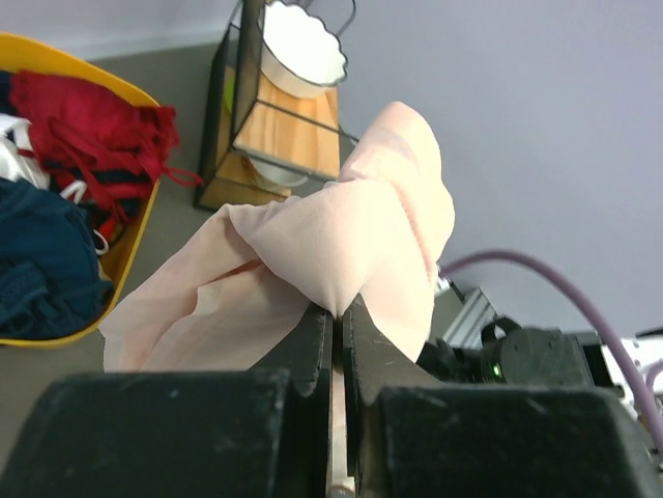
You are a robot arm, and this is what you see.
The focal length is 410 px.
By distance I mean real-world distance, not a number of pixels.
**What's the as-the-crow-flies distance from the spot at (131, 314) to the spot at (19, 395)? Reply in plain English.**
Approximately 0.401 meters.

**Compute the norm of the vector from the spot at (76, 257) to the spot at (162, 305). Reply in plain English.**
Best guess: 0.294 meters.

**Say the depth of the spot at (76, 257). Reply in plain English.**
It's roughly 0.364 meters from the lens.

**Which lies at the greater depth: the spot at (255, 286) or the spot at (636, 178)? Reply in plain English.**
The spot at (636, 178) is the more distant one.

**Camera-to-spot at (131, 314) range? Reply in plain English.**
The camera is 0.133 meters from the spot at (131, 314).

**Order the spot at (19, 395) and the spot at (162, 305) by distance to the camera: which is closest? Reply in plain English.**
The spot at (162, 305) is the nearer one.

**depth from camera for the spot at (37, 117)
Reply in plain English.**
The spot at (37, 117) sits about 0.395 meters away.

